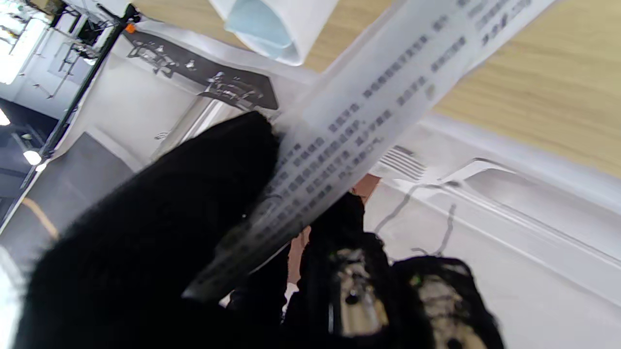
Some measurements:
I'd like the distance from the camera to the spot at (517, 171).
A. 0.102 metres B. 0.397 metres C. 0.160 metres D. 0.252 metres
B

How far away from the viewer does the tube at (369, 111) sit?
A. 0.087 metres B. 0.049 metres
A

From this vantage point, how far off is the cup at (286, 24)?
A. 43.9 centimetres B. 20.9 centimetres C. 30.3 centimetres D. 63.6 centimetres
B

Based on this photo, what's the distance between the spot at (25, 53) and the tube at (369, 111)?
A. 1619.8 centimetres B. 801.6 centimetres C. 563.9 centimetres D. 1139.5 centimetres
C

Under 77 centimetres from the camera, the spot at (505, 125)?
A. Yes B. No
A

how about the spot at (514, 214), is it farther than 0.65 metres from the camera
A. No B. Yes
A

